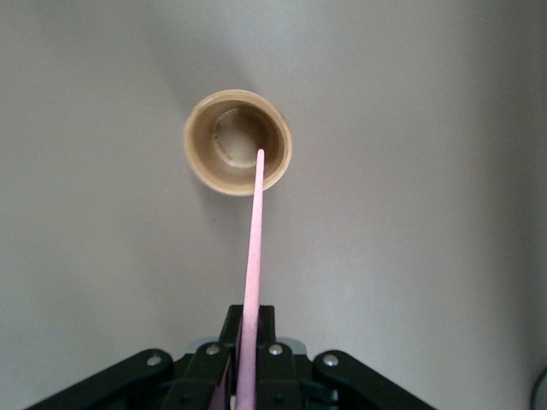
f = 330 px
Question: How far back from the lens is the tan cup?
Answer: The tan cup sits about 37.0 centimeters away.

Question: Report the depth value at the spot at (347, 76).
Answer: The spot at (347, 76) sits about 37.3 centimeters away.

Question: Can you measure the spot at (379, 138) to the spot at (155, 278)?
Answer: My estimate is 32.7 centimeters.

